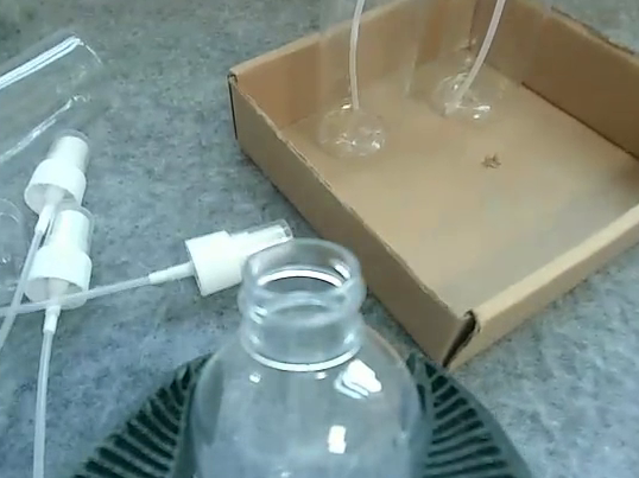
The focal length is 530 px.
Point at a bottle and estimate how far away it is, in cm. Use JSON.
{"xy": [305, 416], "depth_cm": 10.0}
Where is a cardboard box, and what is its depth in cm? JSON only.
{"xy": [466, 244], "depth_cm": 22.8}
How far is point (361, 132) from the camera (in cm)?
27.0
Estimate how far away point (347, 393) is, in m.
0.101
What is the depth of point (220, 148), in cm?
26.8
